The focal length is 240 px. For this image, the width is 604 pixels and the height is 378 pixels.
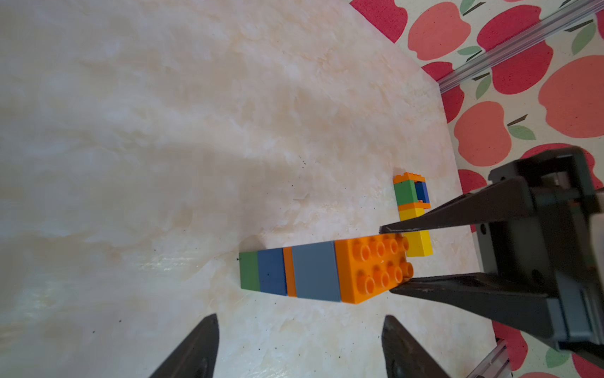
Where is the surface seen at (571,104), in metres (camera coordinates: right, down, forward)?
(0.659, -0.194, 0.586)

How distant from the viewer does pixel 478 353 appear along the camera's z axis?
515 mm

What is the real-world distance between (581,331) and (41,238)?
0.958 ft

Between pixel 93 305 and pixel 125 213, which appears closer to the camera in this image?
pixel 93 305

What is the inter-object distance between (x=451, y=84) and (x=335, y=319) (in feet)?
2.706

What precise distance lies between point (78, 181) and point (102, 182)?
0.013 metres

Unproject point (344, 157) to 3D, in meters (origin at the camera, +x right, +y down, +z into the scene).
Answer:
(0.066, -0.046, 0.371)

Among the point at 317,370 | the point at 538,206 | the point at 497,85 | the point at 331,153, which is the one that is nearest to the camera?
the point at 538,206

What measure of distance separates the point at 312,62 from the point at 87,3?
0.874 feet

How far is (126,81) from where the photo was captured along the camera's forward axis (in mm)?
203

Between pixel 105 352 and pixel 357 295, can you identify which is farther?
pixel 105 352

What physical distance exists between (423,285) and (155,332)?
0.193 m

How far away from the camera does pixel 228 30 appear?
11.19 inches

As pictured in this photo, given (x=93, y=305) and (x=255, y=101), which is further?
(x=255, y=101)

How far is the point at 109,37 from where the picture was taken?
0.663ft

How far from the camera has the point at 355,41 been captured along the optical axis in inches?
18.88

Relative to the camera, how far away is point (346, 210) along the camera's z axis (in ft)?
1.133

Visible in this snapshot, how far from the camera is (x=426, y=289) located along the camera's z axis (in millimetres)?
144

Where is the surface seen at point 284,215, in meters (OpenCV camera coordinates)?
(-0.020, 0.029, 0.275)

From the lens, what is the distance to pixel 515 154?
65.5 cm

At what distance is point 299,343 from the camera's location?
9.79 inches

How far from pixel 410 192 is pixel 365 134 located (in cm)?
12.5

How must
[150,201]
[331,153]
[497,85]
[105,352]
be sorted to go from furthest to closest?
[497,85]
[331,153]
[150,201]
[105,352]
